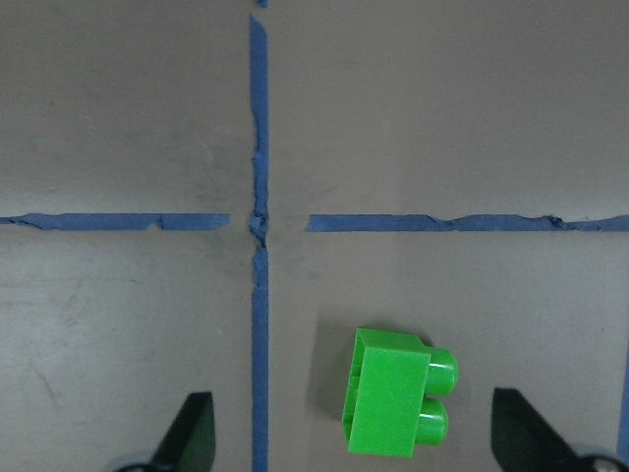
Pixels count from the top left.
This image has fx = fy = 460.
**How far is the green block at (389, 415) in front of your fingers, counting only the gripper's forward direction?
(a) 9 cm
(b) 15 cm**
(a)

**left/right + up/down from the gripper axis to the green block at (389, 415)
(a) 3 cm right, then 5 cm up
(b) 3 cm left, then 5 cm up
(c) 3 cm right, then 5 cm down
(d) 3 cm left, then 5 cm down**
(c)

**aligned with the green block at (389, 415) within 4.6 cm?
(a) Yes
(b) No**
(b)

